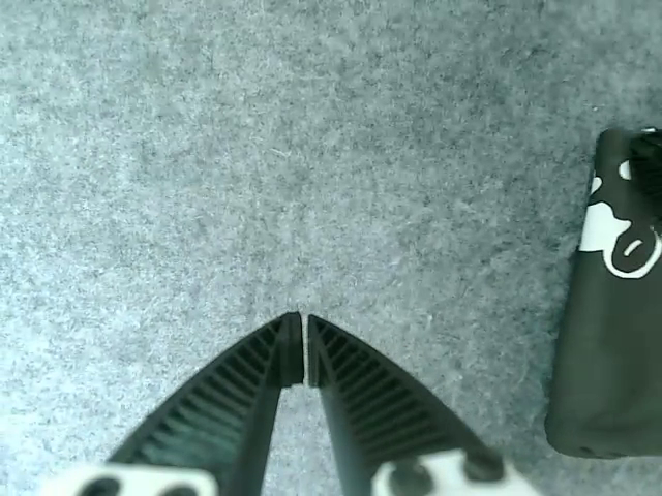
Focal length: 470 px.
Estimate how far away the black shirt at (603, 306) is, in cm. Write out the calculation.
Physical size ≈ 16.3 cm
Edges: (603, 131), (603, 458)
Size in pixels = 458 - 131 = 327 px
Distance from the camera = focal length · physical size / size in pixels = 470 · 16.3 / 327 = 23.4 cm
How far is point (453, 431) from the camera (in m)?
0.082
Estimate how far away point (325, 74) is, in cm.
21.0
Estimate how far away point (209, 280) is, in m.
0.233
